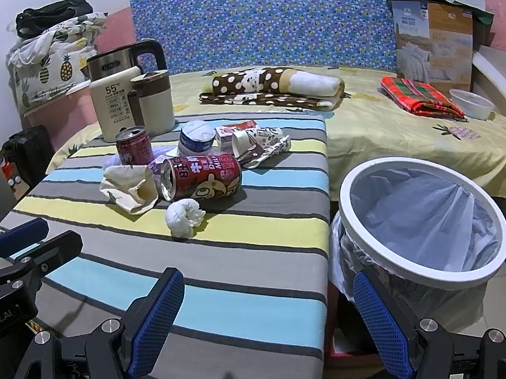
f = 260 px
**If my eyes are on the kettle and I'm where the camera is, should I glance left or right to spot the patterned paper cup at (x=257, y=138)?**
Right

**If you number the objects in this photo along a horizontal line so that the kettle gets a smaller number than the white-blue cup at (x=197, y=138), do you start counting from the left or right?**
Left

**Starting at the camera, which would the arm touch after the shorter straight move, the upright red can at (x=133, y=146) or the kettle?**
The upright red can

